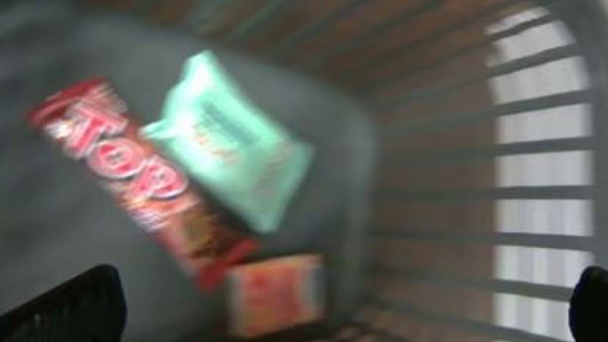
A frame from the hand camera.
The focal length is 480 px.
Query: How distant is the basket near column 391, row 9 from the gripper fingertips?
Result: 0.255 m
